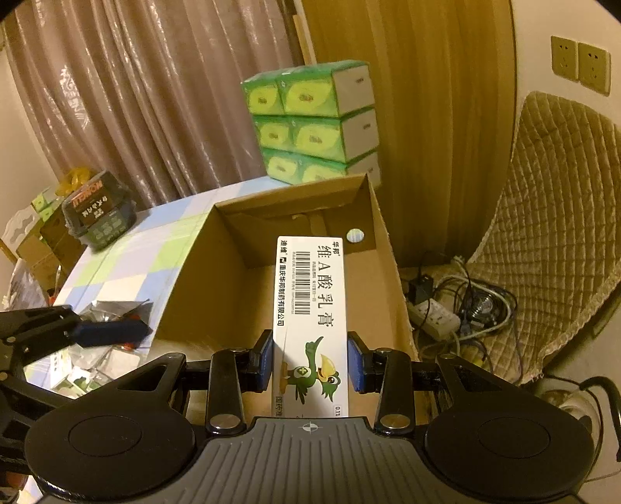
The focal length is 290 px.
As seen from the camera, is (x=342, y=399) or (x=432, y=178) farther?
(x=432, y=178)

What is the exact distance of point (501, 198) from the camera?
24.32 inches

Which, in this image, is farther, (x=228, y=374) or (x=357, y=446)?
(x=228, y=374)

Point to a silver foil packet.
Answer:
(113, 314)

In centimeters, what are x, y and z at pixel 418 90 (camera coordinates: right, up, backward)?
(24.5, 39.8, -53.0)

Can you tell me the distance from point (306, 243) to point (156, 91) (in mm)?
1546

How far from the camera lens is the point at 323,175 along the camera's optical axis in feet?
1.686

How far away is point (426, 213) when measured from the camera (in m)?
0.767

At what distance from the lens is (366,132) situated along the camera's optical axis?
45.3cm

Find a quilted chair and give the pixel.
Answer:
(558, 217)

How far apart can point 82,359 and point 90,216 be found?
406 mm

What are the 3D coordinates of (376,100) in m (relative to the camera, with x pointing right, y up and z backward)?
(0.149, 0.369, -0.550)

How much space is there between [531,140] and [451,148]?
219 millimetres

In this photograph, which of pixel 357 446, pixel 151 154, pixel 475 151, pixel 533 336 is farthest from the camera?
pixel 151 154

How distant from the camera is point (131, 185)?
1505 mm

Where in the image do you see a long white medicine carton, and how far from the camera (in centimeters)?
(311, 322), 13.6 centimeters

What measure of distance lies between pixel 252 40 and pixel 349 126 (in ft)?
3.602

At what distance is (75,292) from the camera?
551 mm

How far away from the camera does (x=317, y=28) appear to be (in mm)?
442

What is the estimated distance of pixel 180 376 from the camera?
0.249ft
